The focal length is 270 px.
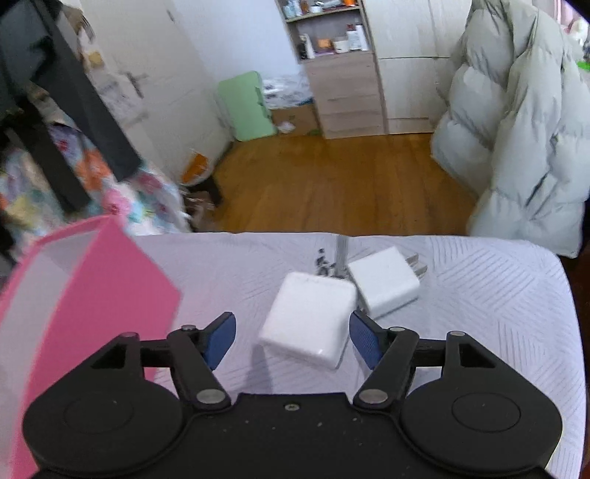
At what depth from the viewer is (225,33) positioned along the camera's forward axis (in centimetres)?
155.9

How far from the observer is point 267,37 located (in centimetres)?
155.5

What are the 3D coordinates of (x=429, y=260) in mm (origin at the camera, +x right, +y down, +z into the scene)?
(108, 3, 196)

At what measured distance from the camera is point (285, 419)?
5.1 cm

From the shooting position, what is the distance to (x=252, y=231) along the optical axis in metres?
1.463

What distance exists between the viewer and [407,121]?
5.255ft

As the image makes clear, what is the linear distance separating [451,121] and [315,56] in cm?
123.4

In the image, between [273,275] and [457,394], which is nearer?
[457,394]

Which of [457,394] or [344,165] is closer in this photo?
[457,394]

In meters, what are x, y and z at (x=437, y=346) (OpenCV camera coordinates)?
(0.051, 0.031, 0.082)

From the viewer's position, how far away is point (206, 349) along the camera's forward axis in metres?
0.094

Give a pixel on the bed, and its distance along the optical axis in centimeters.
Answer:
[479, 294], 16.4 centimeters

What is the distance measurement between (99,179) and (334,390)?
111.3 cm

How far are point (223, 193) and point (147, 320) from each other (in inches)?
67.27

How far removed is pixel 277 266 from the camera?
23.9 cm

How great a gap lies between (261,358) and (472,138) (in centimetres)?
78.6

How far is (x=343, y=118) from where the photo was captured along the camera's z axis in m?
1.729

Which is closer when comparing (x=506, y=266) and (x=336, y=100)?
(x=506, y=266)
